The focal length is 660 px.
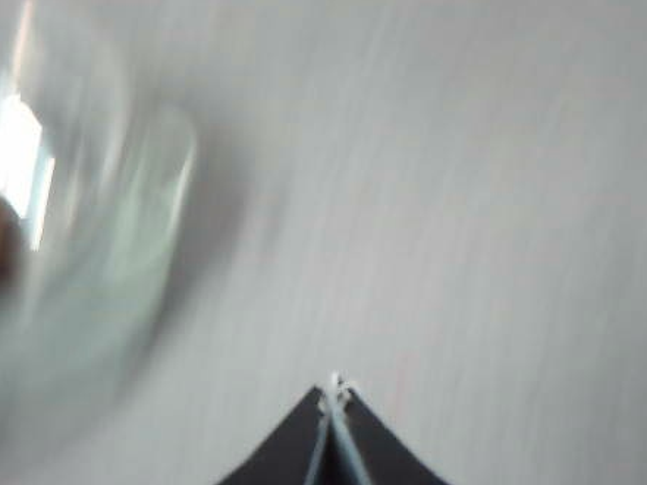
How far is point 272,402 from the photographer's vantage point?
1.508 feet

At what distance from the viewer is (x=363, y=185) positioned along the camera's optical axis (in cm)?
56.9

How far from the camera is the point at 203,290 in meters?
0.512

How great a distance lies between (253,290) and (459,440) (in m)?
0.189

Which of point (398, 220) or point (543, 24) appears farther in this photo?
point (543, 24)

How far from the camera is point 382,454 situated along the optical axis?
3.84 inches

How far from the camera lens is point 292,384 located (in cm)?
46.6

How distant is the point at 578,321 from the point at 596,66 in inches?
11.25

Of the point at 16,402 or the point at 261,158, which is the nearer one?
the point at 16,402

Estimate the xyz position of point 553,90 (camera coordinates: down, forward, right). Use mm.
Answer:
(-144, 628, 217)

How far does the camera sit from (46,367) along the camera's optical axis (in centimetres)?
40.2

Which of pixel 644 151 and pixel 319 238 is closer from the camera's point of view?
pixel 319 238

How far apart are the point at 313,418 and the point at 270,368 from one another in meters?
0.371

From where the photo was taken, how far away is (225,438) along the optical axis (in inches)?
17.56

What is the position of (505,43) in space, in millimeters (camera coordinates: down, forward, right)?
(-198, 665, 181)

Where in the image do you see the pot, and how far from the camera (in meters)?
(137, 261), 0.425 meters

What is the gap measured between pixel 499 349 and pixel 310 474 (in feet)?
1.338

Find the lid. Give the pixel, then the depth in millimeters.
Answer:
(5,144), 483 millimeters

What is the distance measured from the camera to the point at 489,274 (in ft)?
1.684
